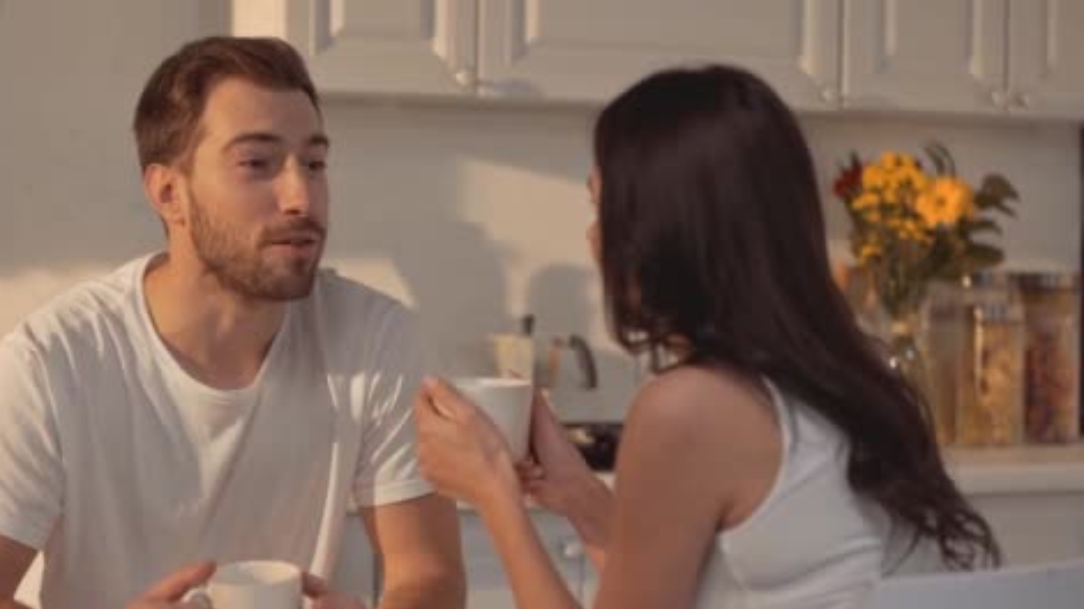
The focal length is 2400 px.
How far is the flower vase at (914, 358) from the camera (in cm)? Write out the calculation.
Opposite edges: (912, 311), (927, 413)
True span ≈ 18.4 cm
Span in pixels = √((927 - 912)² + (413 - 311)²) = 103 px
Depth = focal length · true span / span in pixels = 2400 · 18.4 / 103 = 428.7 cm
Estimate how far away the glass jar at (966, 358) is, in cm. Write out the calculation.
Opposite edges: (987, 272), (987, 446)
True span ≈ 32.2 cm
Span in pixels = 446 - 272 = 174 px
Depth = focal length · true span / span in pixels = 2400 · 32.2 / 174 = 444.1 cm
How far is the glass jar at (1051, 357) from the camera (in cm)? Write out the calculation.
Opposite edges: (1047, 271), (1054, 443)
True span ≈ 32.3 cm
Span in pixels = √((1054 - 1047)² + (443 - 271)²) = 172 px
Depth = focal length · true span / span in pixels = 2400 · 32.3 / 172 = 450.7 cm
